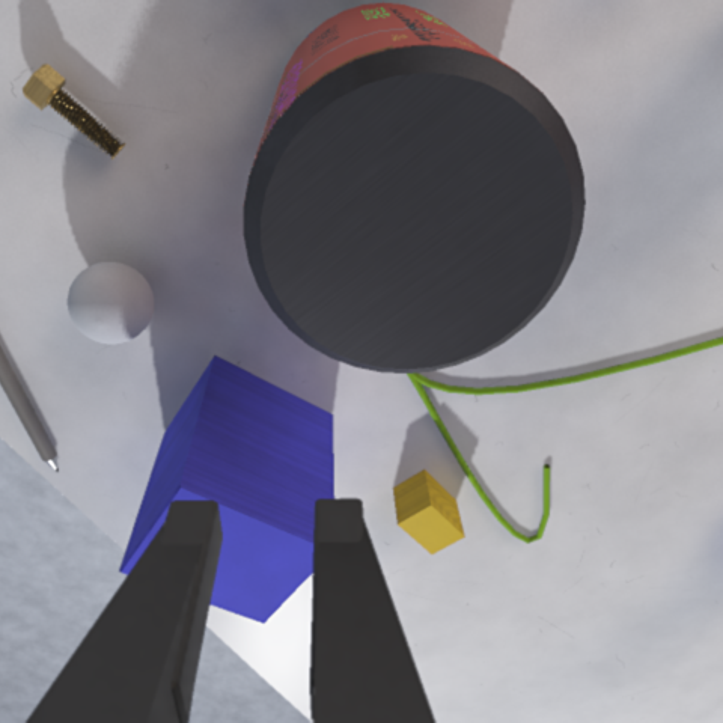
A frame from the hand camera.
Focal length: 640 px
Question: how far do the fingers have to go forward to get to the bolt
Answer: Approx. 16.1 cm.

Question: right of the claw: the can? Return a boolean.
Answer: true

Question: distance camera the can
Answer: 13.0 cm, roughly.

Question: In the wrist camera image, does the gripper need to move up or down to point straight at the can?
Answer: Up, in the camera frame.

Question: In the left-right direction, how far is the block @ (x=428, y=512) from the fingers?
Answer: It's 5.3 cm right.

